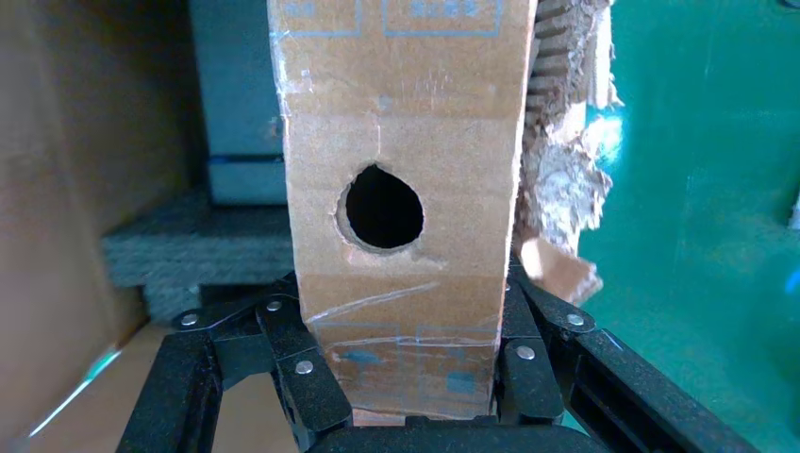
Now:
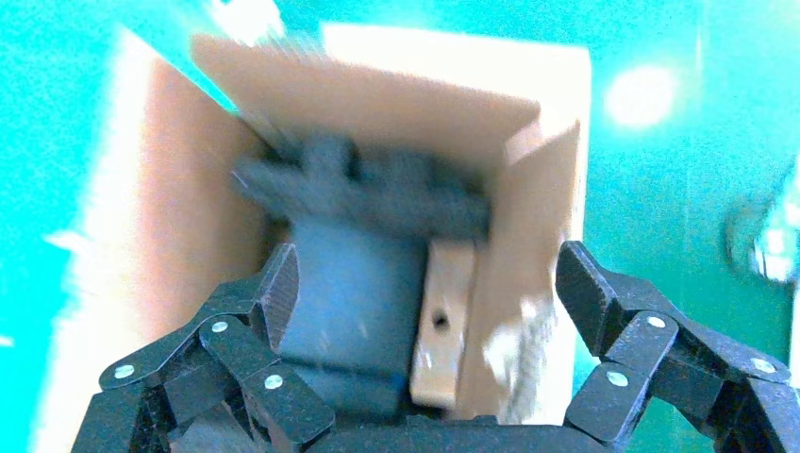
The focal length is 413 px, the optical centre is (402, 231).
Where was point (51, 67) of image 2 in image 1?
out of view
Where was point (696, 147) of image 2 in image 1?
out of view
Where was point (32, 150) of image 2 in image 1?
out of view
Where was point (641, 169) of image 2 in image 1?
out of view
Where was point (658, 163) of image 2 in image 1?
out of view
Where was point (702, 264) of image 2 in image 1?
out of view
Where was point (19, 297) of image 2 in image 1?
out of view
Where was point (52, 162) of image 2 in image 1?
out of view
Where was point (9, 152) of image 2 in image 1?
out of view
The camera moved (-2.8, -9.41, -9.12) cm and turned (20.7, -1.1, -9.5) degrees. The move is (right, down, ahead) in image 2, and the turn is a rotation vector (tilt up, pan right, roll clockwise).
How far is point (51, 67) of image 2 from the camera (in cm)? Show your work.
In image 1: out of view, so can't triangulate
Estimated depth ≈ 41.6 cm
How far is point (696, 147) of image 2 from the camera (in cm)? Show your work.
In image 1: out of view, so can't triangulate
Estimated depth ≈ 43.2 cm
